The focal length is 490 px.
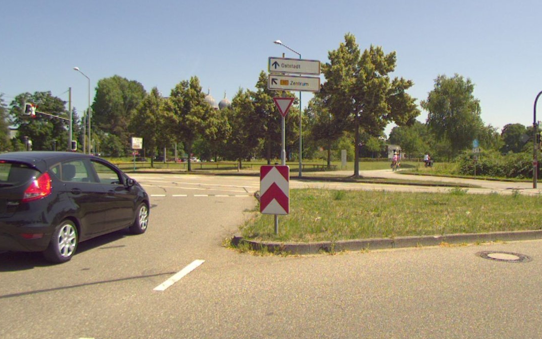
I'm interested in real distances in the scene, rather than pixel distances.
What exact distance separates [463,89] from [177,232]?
57.2 metres

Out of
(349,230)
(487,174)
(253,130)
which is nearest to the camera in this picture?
(349,230)

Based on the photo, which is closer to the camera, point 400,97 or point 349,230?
point 349,230

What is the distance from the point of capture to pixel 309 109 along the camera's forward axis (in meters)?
50.3

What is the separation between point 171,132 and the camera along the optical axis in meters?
61.8

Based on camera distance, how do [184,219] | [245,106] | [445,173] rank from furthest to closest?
[245,106]
[445,173]
[184,219]

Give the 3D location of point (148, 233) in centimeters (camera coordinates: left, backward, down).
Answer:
(215, -882, 107)

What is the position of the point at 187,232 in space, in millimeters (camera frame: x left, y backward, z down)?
(1471, -8860, 1071)

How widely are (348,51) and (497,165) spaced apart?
1450cm

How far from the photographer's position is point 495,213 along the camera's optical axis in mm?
9936

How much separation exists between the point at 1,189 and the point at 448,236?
6.69m

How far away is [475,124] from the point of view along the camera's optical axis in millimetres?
60928

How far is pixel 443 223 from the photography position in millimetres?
8843

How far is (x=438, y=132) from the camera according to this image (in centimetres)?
6268

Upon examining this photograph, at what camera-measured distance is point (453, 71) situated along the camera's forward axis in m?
60.6

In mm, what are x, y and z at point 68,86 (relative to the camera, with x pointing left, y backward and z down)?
(21615, -53151, -8513)

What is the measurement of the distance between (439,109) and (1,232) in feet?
198

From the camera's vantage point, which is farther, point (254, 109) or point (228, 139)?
point (228, 139)

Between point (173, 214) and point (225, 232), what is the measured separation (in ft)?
8.20

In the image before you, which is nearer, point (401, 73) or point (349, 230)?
point (349, 230)

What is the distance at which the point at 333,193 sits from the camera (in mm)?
14597

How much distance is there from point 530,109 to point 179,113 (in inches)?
1280

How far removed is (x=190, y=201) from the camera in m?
14.2
